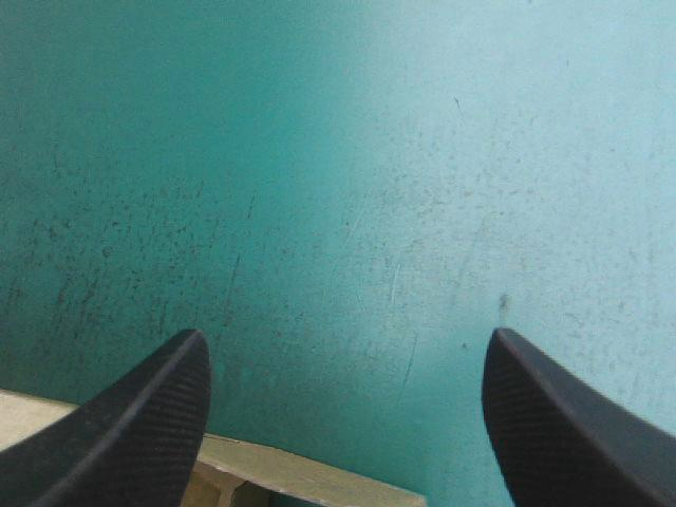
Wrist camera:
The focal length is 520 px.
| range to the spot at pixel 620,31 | 0.348 meters |
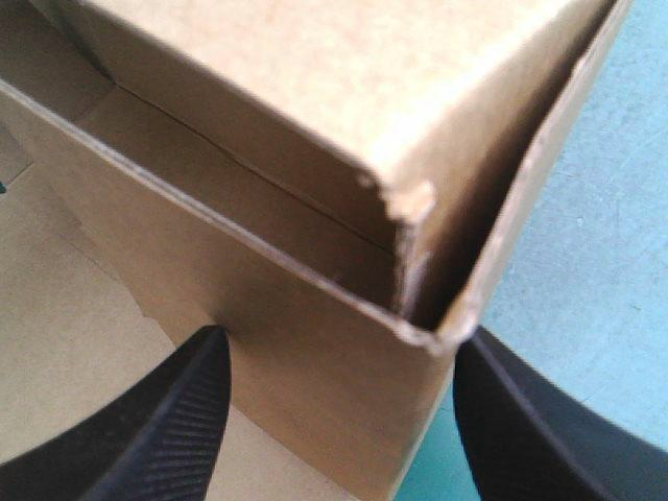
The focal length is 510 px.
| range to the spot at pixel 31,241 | 0.311 meters |
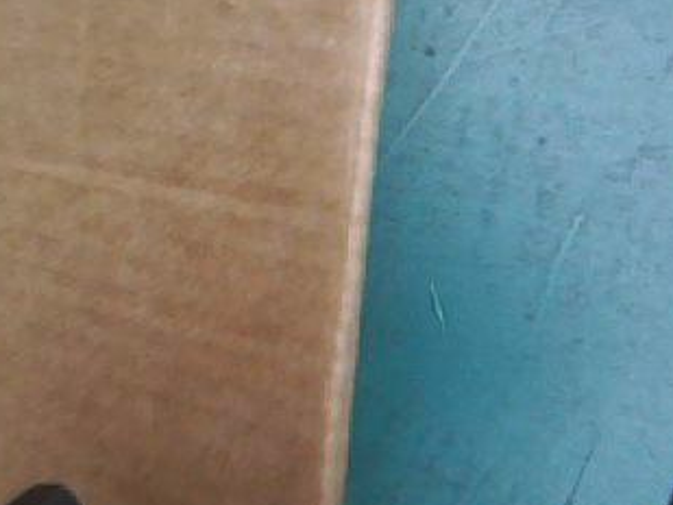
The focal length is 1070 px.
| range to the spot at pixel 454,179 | 0.236 meters |
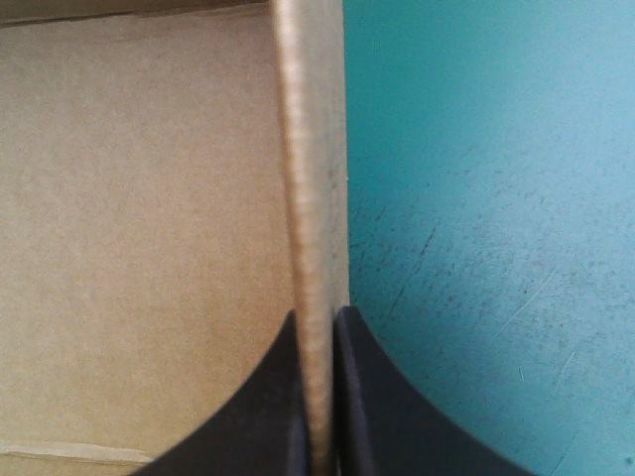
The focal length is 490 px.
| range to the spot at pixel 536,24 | 0.411 meters |
